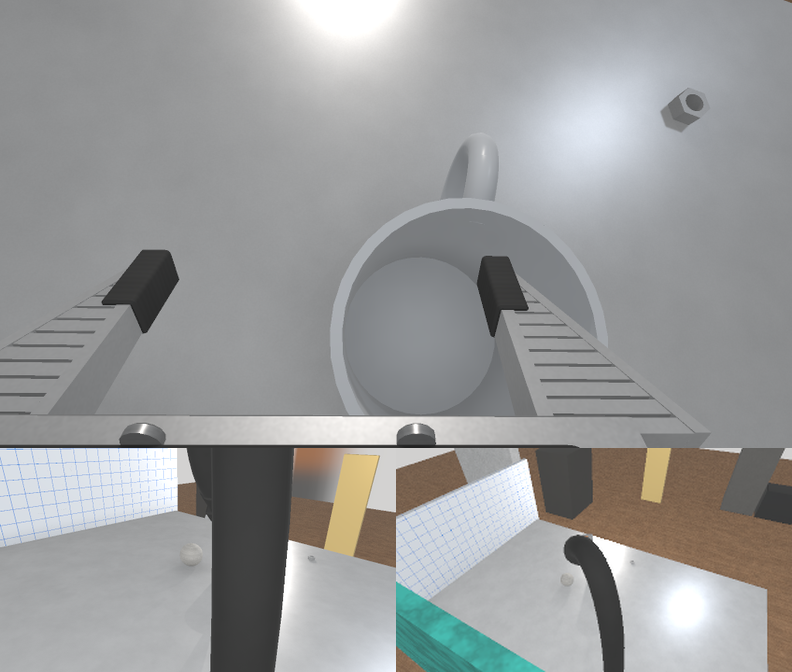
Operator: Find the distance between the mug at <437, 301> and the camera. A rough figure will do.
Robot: 19 cm
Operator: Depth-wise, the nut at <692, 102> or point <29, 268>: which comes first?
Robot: point <29, 268>
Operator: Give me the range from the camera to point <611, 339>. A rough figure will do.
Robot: 20 cm
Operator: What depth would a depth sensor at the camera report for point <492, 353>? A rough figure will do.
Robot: 19 cm
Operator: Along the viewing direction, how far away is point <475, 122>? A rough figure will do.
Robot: 22 cm
